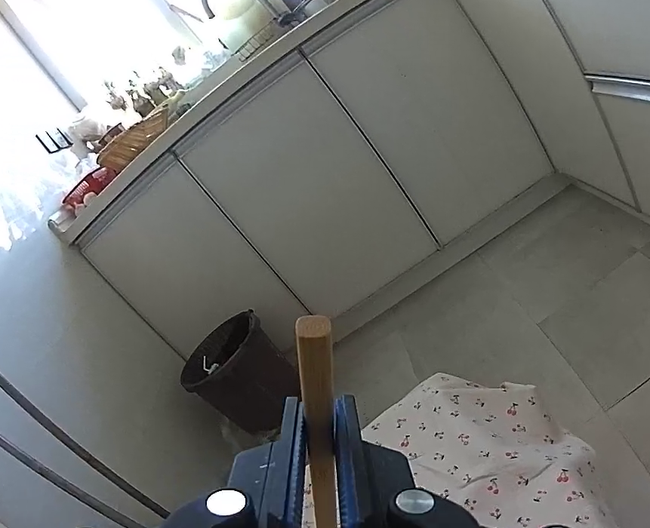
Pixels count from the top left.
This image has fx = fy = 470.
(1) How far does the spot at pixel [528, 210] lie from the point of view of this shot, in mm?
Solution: I'd say 1239 mm.
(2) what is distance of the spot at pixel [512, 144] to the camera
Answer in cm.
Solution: That's 115.0 cm.
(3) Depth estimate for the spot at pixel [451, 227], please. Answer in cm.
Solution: Around 124.1 cm.
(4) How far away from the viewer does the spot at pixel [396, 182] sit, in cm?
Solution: The camera is 117.8 cm from the spot at pixel [396, 182].
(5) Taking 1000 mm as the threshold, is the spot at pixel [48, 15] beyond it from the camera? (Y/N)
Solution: Y
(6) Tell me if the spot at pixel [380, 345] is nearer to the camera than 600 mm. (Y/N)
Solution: N
